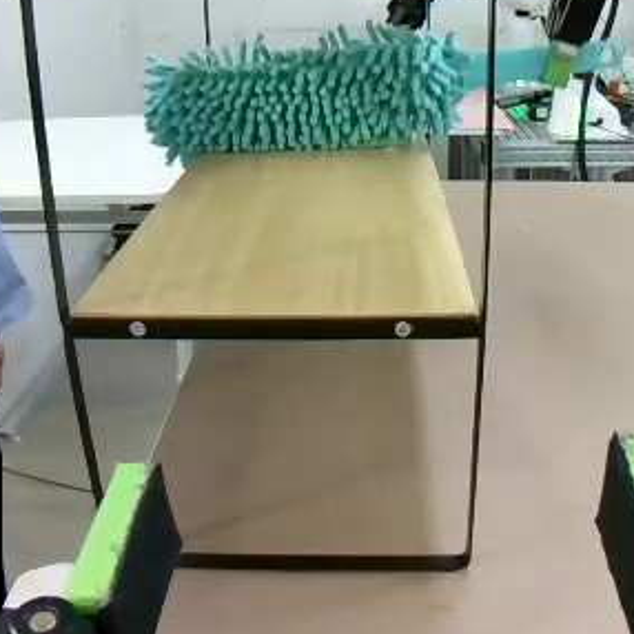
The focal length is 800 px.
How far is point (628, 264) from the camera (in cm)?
84.7
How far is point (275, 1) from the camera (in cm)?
353.4
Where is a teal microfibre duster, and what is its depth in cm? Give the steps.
Pixel: (389, 87)
Edges: (148, 102), (464, 80)
Size in the image = √((464 − 148)² + (102 − 80)²) = 317 px
Actual size ≈ 27.1 cm
Depth = focal length × actual size / size in the image = 800 × 27.1 / 317 = 68.4 cm
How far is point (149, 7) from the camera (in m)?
3.526
